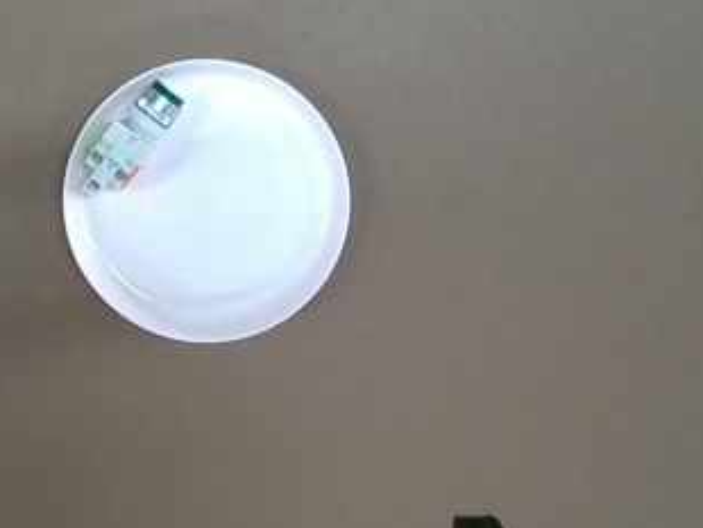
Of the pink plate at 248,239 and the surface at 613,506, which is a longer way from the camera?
the surface at 613,506

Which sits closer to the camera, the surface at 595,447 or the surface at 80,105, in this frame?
the surface at 80,105

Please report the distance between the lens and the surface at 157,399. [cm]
roughly 60.1 cm

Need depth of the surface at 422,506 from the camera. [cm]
roughly 64.8 cm

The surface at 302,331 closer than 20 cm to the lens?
no

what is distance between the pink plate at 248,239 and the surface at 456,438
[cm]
roughly 20.7 cm

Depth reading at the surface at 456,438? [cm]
roughly 64.0 cm

